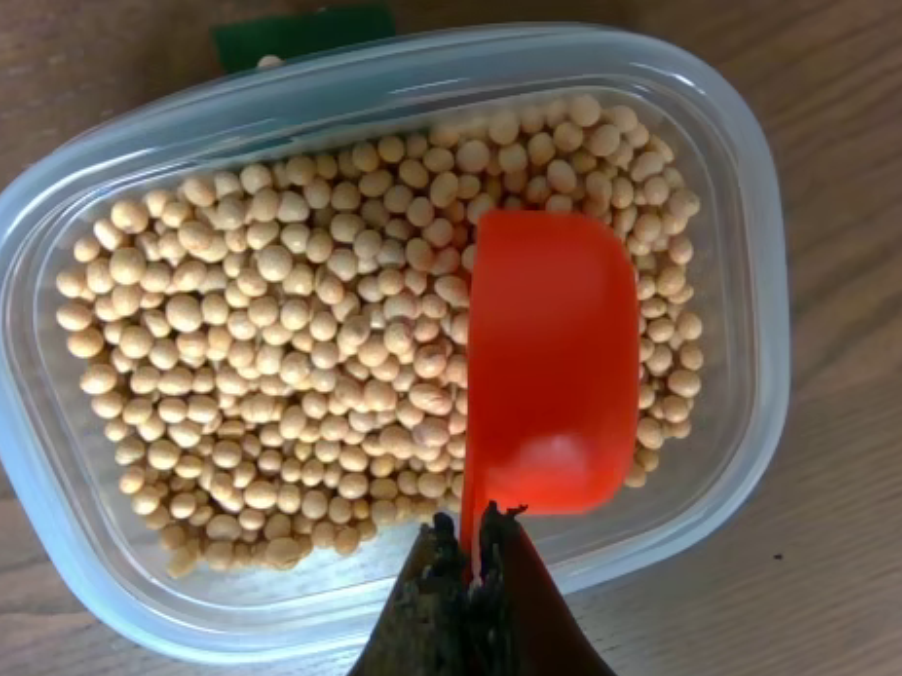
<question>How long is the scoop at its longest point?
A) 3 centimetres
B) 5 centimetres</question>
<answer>B</answer>
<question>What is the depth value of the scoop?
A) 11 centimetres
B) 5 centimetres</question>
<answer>A</answer>
